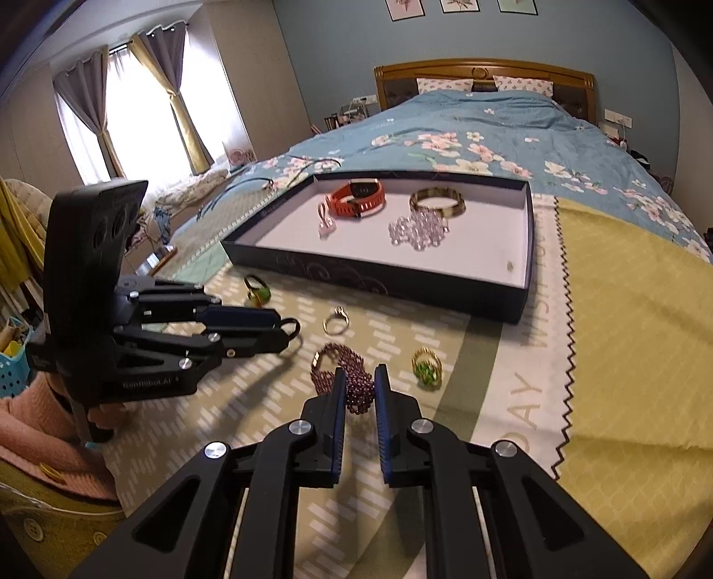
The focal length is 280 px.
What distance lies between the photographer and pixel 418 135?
2.318 feet

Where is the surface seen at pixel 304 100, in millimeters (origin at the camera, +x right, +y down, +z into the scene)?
(-578, -2239, 2288)

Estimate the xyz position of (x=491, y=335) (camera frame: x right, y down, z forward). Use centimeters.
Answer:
(8.3, 1.7, 15.7)

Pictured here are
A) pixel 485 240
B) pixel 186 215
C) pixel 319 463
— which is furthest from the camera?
pixel 186 215

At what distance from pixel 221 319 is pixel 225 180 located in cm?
238.4

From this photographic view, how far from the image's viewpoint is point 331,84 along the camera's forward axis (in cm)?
202.3

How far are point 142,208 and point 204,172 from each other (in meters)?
0.676

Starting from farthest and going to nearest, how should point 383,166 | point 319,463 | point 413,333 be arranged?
point 383,166, point 413,333, point 319,463

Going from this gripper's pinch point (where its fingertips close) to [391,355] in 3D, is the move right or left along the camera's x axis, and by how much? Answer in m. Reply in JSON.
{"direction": "right", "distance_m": 0.019}

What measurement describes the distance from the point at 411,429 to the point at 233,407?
0.132 metres

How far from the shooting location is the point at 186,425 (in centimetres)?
15.4

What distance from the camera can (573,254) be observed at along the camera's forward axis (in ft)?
0.609

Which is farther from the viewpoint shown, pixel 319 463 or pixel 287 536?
pixel 319 463

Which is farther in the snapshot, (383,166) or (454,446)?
(383,166)

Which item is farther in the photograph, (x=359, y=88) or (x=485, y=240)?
(x=359, y=88)

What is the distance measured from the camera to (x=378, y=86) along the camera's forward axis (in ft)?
5.868

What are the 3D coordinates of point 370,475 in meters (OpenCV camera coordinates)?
(0.006, 0.082, 0.116)

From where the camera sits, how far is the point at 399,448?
2.88 inches

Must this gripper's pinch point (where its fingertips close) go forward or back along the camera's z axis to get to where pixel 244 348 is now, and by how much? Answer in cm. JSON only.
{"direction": "forward", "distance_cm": 2.2}

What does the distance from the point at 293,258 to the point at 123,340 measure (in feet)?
0.491

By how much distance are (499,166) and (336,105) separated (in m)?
2.456

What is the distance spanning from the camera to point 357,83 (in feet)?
6.265

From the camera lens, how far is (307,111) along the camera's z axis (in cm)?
238.1

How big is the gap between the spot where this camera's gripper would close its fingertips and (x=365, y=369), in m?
0.032

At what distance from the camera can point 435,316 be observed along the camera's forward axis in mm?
178

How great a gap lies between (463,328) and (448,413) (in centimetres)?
5.8

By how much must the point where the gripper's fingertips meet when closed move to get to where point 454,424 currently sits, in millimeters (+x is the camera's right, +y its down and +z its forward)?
(48, 23, -4)
